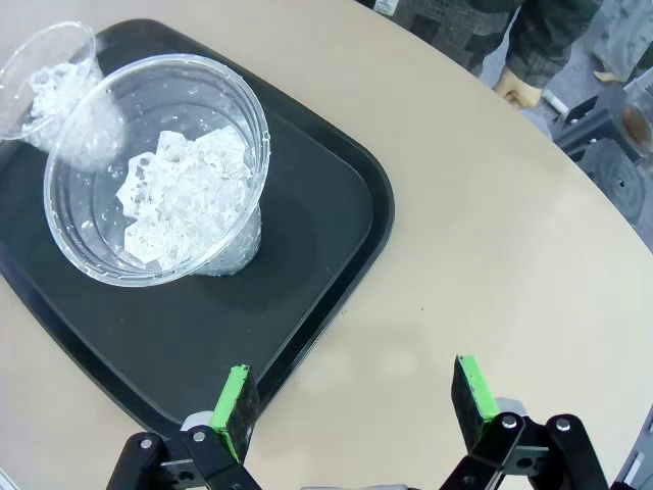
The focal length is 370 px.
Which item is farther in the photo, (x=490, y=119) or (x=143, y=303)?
(x=490, y=119)

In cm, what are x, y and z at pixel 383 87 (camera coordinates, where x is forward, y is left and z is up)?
(29.8, -5.0, 14.9)

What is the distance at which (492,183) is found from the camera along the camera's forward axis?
292mm

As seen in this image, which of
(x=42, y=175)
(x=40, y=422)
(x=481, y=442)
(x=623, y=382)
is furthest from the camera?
(x=623, y=382)

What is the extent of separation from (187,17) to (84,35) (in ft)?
0.522

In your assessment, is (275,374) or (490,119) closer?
(275,374)

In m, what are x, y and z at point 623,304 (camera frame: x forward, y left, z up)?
(0.288, -0.310, -0.052)

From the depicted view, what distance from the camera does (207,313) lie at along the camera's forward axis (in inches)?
9.81

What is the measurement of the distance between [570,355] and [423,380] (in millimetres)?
151

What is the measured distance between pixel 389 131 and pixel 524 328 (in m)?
0.202

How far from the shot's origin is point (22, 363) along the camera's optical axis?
22.6 centimetres

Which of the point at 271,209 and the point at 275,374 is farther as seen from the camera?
the point at 271,209

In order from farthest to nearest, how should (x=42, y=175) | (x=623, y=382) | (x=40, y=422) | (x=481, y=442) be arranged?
(x=623, y=382) > (x=42, y=175) > (x=40, y=422) > (x=481, y=442)

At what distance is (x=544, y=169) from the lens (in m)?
0.302

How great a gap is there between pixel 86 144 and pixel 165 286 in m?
0.145

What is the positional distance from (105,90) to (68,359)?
224mm

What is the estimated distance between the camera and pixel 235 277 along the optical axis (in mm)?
256

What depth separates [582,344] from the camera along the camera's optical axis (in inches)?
10.84

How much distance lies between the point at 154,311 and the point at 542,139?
38.2cm

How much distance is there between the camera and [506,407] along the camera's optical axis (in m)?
0.096

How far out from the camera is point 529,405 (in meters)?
0.261

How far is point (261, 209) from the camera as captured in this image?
0.267 meters

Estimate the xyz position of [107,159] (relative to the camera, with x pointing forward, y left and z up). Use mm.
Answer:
(137, 97, 42)
